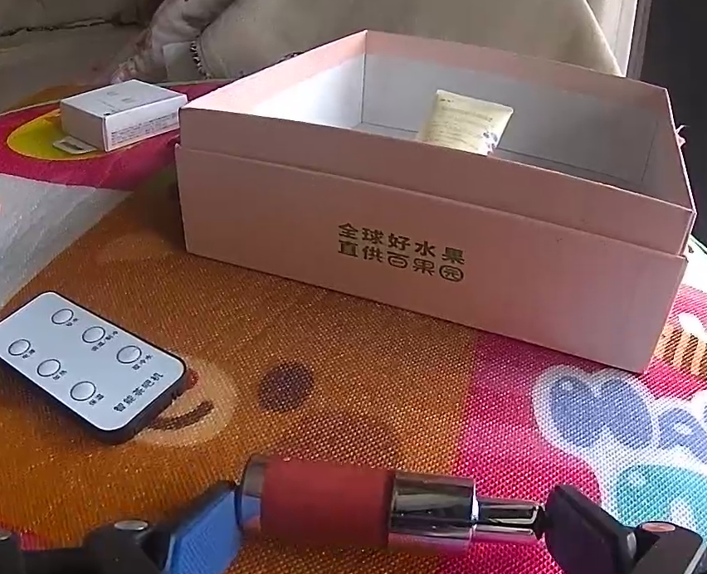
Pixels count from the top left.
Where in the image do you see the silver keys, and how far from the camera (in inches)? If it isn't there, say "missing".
missing
When you look at this photo, can you tell me which of the two, the pale tube or pixel (x=706, y=440), is positioned farther away from the camera that took it? If it isn't there, say "missing".
the pale tube
